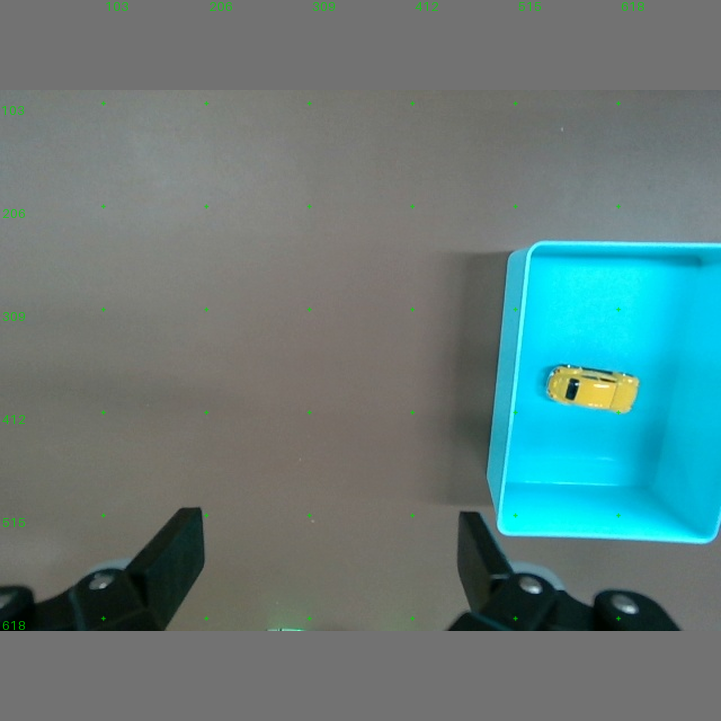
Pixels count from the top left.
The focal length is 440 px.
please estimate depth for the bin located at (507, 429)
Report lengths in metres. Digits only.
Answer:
0.45
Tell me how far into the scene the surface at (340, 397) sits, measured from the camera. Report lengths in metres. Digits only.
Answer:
0.56
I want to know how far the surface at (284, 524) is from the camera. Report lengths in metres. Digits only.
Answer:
0.61
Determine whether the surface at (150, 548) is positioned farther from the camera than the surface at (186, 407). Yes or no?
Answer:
No.
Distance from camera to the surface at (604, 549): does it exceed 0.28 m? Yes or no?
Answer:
Yes.
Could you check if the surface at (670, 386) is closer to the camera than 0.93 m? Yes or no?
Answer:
Yes.
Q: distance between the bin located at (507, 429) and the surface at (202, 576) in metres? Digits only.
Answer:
0.50
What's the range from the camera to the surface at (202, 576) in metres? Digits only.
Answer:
0.64
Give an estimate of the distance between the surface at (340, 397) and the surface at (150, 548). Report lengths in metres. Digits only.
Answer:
0.44
